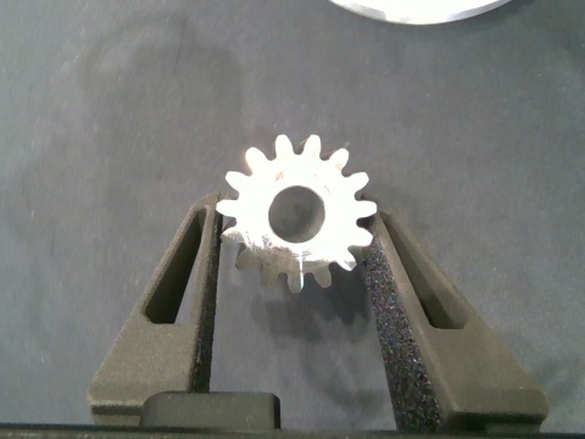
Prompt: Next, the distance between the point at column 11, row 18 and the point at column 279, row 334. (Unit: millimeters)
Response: 181

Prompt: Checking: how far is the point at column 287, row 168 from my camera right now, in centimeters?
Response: 10

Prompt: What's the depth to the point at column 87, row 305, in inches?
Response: 6

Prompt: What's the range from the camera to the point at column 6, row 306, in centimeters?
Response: 16

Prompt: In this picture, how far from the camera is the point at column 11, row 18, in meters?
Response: 0.16

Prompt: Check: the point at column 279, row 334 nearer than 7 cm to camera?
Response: No

